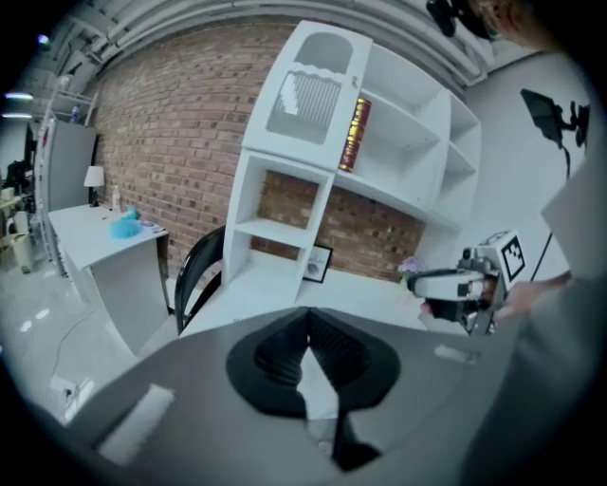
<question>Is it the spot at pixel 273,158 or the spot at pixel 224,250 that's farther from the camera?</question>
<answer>the spot at pixel 224,250</answer>
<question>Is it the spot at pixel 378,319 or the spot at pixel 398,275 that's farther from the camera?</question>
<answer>the spot at pixel 398,275</answer>
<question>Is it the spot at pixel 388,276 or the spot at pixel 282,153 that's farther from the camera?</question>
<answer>the spot at pixel 388,276</answer>
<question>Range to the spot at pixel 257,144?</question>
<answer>~37.2 cm</answer>
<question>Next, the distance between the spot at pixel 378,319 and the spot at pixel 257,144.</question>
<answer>~84.6 cm</answer>
